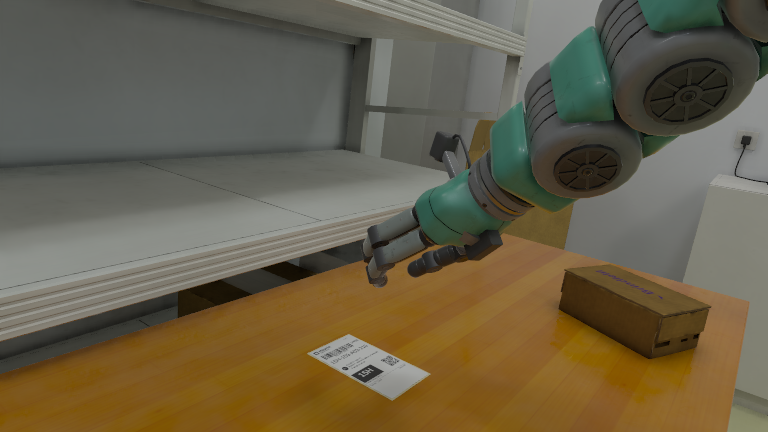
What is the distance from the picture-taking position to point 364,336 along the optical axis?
71.5cm

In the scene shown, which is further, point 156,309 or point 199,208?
point 156,309

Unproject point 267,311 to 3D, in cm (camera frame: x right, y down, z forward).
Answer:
(-16.8, 13.8, 75.5)

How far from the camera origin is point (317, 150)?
1.683 m

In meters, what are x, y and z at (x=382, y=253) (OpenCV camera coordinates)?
(-0.001, 0.034, 0.477)

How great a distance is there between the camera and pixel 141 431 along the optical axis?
486 mm

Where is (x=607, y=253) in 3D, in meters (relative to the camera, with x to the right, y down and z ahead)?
(1.207, 0.203, 2.825)

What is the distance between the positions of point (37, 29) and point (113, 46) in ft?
0.470

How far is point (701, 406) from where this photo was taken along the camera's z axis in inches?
25.20

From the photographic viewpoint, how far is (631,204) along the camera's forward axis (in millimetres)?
2722

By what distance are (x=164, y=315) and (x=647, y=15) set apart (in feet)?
4.225

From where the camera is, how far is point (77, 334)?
117.9cm

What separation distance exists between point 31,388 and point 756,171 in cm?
280.8

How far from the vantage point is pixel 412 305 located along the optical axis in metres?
0.834

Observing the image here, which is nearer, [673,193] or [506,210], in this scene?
[506,210]

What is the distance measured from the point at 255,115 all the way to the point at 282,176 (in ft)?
1.075

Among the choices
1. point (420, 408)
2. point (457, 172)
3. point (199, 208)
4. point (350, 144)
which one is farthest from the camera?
point (350, 144)

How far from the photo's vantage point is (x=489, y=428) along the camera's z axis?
55.0cm

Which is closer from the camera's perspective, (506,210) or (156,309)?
(506,210)

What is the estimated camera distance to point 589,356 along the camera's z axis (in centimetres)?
73.4

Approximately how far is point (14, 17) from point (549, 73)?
3.291 feet

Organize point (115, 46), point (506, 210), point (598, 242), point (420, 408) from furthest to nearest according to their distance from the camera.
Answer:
1. point (598, 242)
2. point (115, 46)
3. point (420, 408)
4. point (506, 210)

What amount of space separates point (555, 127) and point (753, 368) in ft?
7.298
